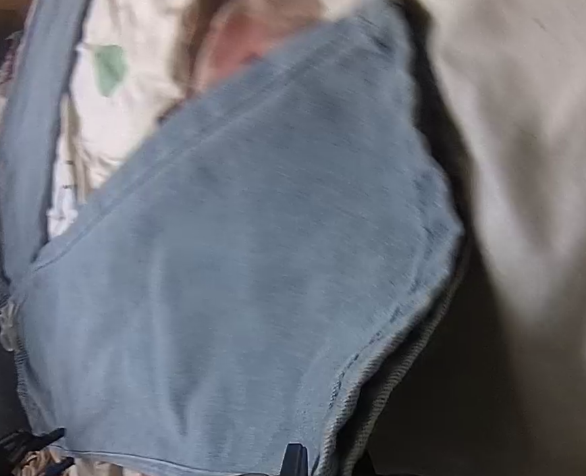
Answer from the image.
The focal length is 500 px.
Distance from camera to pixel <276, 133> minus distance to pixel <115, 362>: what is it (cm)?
Roughly -20.9 centimetres
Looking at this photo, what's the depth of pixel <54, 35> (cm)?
Roughly 51.9 centimetres
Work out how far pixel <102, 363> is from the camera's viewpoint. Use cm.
Roughly 45.5 centimetres
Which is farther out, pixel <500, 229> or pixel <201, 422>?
Pixel <201, 422>
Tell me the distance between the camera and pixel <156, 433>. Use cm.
Roughly 36.8 centimetres
